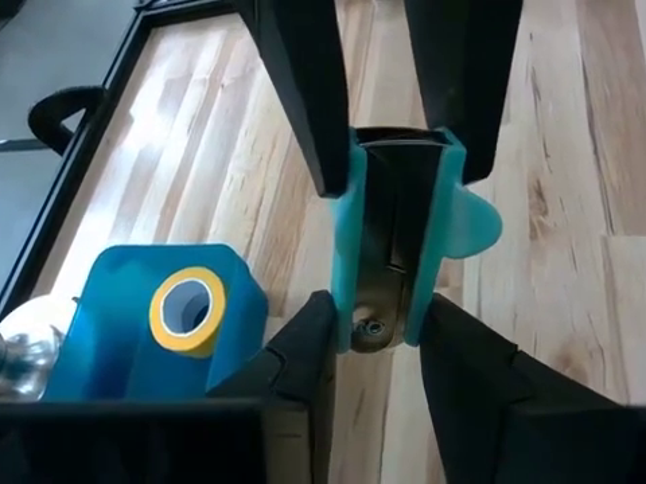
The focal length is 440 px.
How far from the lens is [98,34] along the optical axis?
8.321 ft

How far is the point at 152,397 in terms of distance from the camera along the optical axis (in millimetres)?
341

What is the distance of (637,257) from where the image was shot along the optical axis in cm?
27.4

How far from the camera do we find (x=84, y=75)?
2.367 m

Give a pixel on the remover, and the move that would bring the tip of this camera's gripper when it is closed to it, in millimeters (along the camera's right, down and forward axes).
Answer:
[392, 242], offset (-1, -20, -26)

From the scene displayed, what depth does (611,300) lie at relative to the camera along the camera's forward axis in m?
0.268

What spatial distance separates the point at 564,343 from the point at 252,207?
26.9cm

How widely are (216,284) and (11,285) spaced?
0.260 m

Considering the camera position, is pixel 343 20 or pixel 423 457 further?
pixel 343 20

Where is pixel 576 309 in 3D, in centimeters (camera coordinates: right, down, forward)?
(16.3, 4.4, 27.2)

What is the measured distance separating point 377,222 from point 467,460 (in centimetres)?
4.4

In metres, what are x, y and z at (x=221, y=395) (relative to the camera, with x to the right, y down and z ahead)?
(-0.014, 0.021, 0.061)

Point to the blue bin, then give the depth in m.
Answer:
(119,291), 0.352 m

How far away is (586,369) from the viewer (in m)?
0.256

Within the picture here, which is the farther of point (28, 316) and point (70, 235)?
point (70, 235)

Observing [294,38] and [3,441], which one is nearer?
[3,441]

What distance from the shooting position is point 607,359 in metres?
0.254

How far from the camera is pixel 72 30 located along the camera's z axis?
267.0 cm

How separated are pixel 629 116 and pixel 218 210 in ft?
1.135
